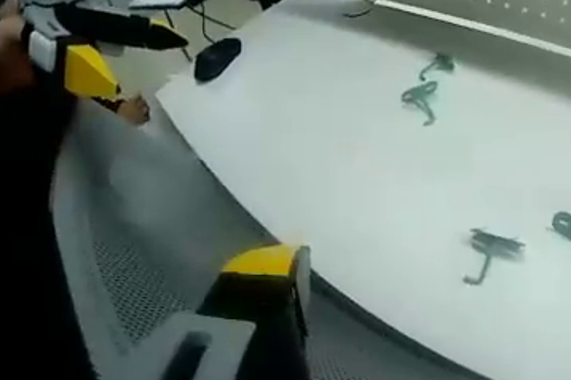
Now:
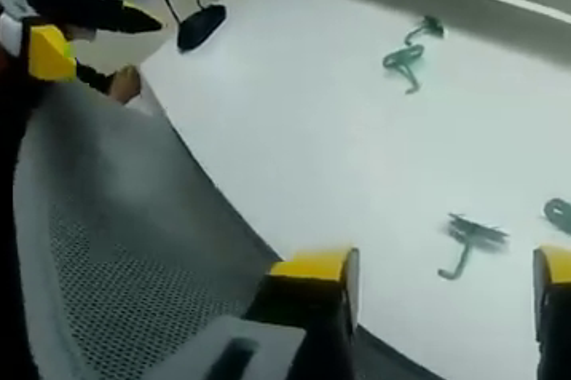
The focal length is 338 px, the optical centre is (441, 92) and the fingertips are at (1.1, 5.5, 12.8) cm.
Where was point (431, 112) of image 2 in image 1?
[447, 141]
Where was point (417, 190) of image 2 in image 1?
[439, 209]
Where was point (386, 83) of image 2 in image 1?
[404, 116]
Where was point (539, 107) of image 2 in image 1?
[544, 134]
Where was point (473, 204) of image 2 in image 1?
[491, 219]
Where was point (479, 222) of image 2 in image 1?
[498, 234]
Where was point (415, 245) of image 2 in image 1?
[439, 256]
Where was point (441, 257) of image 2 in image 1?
[465, 266]
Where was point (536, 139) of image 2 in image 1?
[542, 162]
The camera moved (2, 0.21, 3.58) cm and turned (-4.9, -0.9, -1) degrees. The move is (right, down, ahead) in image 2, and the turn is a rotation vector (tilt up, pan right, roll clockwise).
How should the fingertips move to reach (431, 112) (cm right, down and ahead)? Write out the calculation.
In image 1: (447, 141)
Lens distortion: small
With the camera's turn undone = (447, 141) rotated by (4.9, 0.9, 1) degrees = (452, 112)
Parallax in x = 452 - 431 = 21 px
Pixels from centre = 452 - 441 = 11 px
Depth = (focal length * move right - pixels from centre * move ahead) / parallax = (338 * 2 - 11 * 3.58) / 21 = (676 - 39.38) / 21 = 636.62 / 21 = 30.3 cm
Right of the camera = (x - centre x) * depth / focal length = (431 - 441) * 30.3 / 338 = -0.9 cm
Down from the camera = (y - centre y) * depth / focal length = (112 - 92) * 30.3 / 338 = 1.8 cm
Offset = (right, down, depth) - fingertips = (-0.9, 1.8, 30.3) - (1.1, 5.5, 12.8) = (-2.0, -3.7, 17.5) cm
Between the fingers? no
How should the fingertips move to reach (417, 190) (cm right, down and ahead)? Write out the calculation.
In image 1: (439, 209)
Lens distortion: small
With the camera's turn undone = (439, 209) rotated by (4.9, 0.9, 1) degrees = (443, 177)
Parallax in x = 443 - 417 = 26 px
Pixels from centre = 443 - 441 = 2 px
Depth = (focal length * move right - pixels from centre * move ahead) / parallax = (338 * 2 - 2 * 3.58) / 26 = (676 - 7.16) / 26 = 668.84 / 26 = 25.7 cm
Right of the camera ~ -1.9 cm
Down from the camera ~ 7.7 cm
Offset = (right, down, depth) - fingertips = (-1.9, 7.7, 25.7) - (1.1, 5.5, 12.8) = (-3.0, 2.2, 12.9) cm
Between the fingers? no
